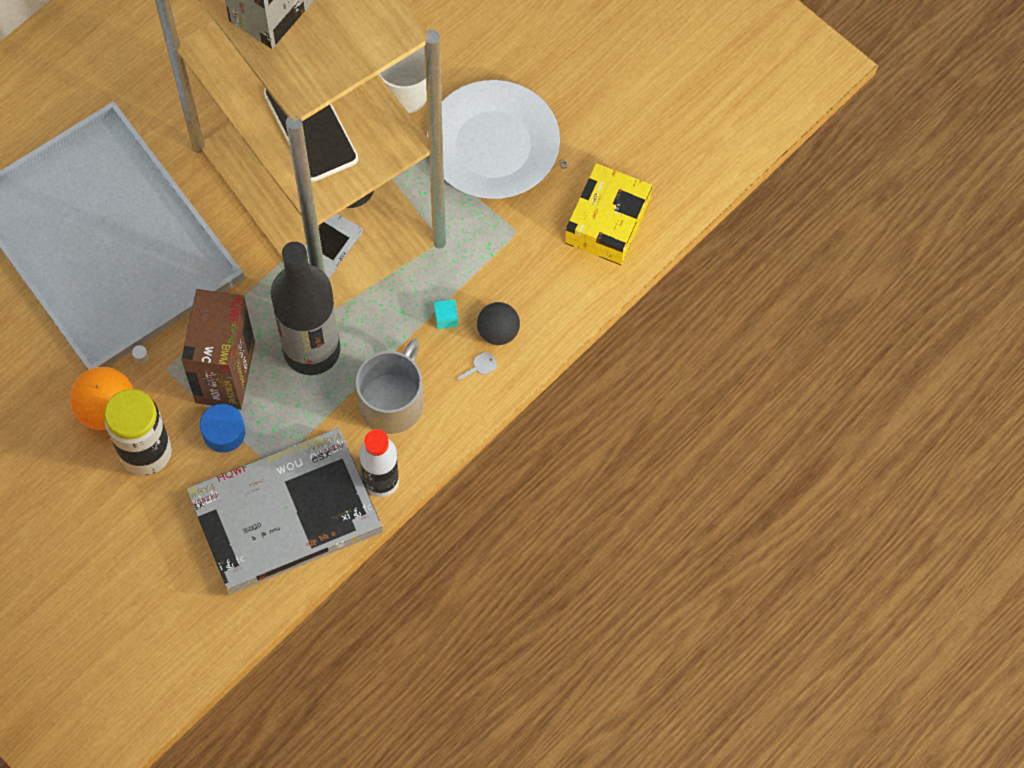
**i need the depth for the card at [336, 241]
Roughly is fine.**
Its depth is about 3.0 m.

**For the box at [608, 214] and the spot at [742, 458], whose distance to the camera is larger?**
The spot at [742, 458].

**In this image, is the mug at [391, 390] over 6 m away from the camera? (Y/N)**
N

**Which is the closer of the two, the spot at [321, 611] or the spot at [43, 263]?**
That's the spot at [43, 263].

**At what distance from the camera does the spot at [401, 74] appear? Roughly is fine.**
The depth is 3.1 m.

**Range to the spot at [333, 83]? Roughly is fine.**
2.5 m or so.

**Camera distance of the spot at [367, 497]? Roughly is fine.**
2.9 m or so.

